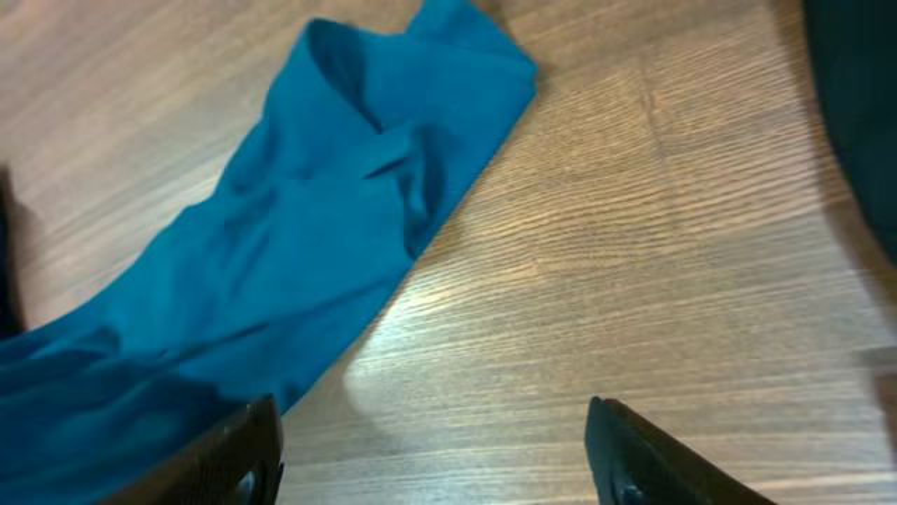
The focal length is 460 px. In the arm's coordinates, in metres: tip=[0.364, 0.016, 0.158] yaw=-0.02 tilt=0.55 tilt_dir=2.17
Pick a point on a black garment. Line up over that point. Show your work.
Black garment: pixel (851, 34)
Spot straight below the gripper: (546, 316)
Error right in the picture ~ 0.129 m
Error up in the picture ~ 0.128 m
Picture right, in the arm's axes = (cos(yaw), sin(yaw)) = (cos(-0.02), sin(-0.02)) = (1.000, -0.020)
Picture up, in the arm's axes = (-sin(yaw), cos(yaw)) = (0.020, 1.000)
Move = error right * picture right + error up * picture up = 0.129 * (1.000, -0.020) + 0.128 * (0.020, 1.000) = (0.132, 0.125) m
Goal = tip + move = (0.364, 0.016) + (0.132, 0.125) = (0.496, 0.141) m
Length of the move = sqrt(0.132**2 + 0.125**2) = 0.182 m
Lined up before moving (within 0.02 m)? 0.182 >= 0.02, so no
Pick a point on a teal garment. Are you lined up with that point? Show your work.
Teal garment: pixel (259, 282)
Spot straight below the gripper: (546, 316)
Error right in the picture ~ -0.188 m
Error up in the picture ~ 0.015 m
Picture right, in the arm's axes = (cos(yaw), sin(yaw)) = (cos(-0.02), sin(-0.02)) = (1.000, -0.020)
Picture up, in the arm's axes = (-sin(yaw), cos(yaw)) = (0.020, 1.000)
Move = error right * picture right + error up * picture up = -0.188 * (1.000, -0.020) + 0.015 * (0.020, 1.000) = (-0.188, 0.019) m
Goal = tip + move = (0.364, 0.016) + (-0.188, 0.019) = (0.176, 0.035) m
Length of the move = sqrt((-0.188)**2 + 0.019**2) = 0.189 m
Lined up (within 0.02 m)? 0.189 >= 0.02, so no
